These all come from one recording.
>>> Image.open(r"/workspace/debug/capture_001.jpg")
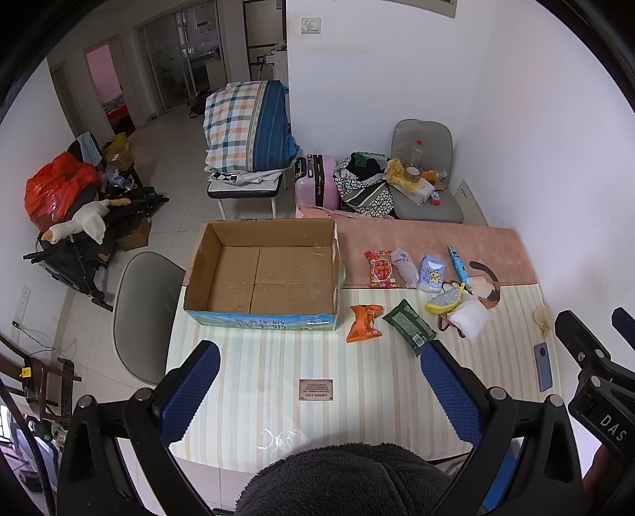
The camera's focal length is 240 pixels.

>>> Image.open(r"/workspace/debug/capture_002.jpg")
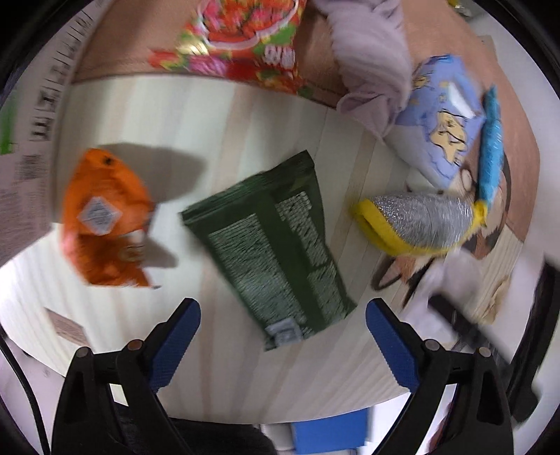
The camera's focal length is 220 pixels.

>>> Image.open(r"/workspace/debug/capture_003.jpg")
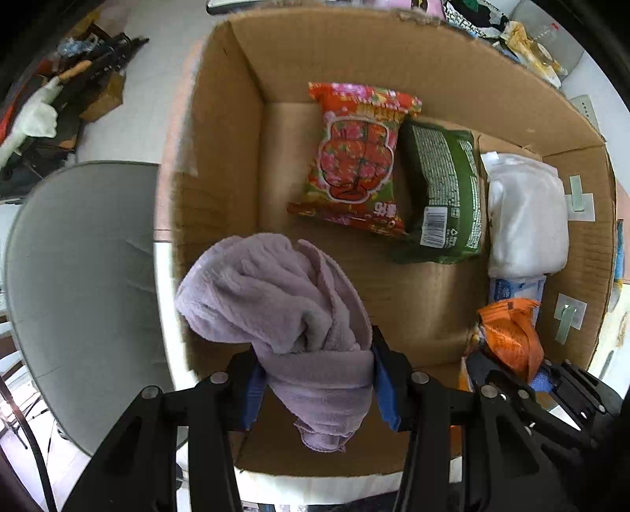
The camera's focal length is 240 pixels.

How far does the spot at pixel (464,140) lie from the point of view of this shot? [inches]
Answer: 6.2 inches
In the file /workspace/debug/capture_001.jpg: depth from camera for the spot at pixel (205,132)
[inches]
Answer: 41.9 inches
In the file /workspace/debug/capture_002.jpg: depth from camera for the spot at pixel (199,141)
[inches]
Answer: 5.8 inches
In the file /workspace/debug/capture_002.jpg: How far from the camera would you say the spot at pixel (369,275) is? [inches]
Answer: 9.5 inches
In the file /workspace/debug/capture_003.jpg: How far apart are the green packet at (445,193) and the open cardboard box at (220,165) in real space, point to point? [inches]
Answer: 5.6 inches
